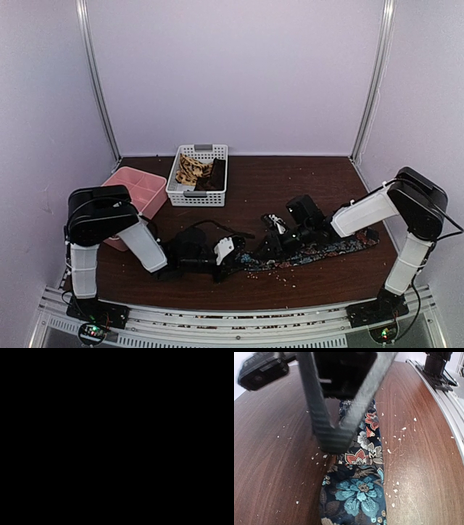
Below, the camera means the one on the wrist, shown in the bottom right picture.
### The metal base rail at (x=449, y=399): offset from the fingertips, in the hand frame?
Go 23.4 centimetres right, 9.2 centimetres up and 17.7 centimetres forward.

